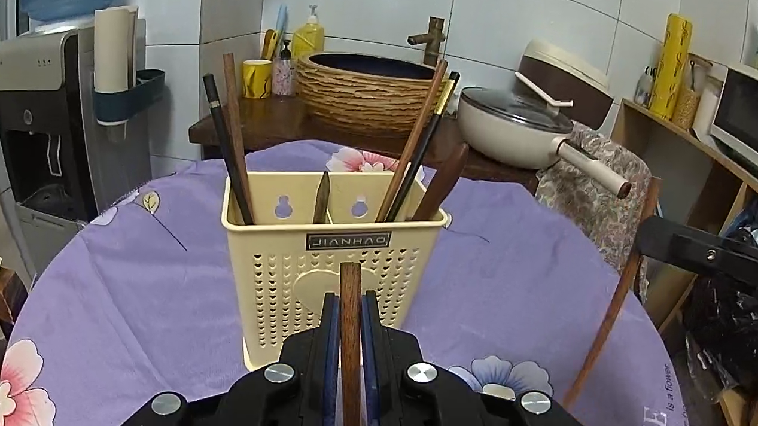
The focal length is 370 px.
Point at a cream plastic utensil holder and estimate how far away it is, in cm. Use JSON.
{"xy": [287, 259], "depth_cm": 21.8}
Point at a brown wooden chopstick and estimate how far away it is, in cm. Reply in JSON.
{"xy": [629, 270], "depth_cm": 13.1}
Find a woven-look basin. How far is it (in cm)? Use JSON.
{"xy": [370, 95], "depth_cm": 71.7}
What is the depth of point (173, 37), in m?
0.717
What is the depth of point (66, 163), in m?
0.592
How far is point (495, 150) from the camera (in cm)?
73.7
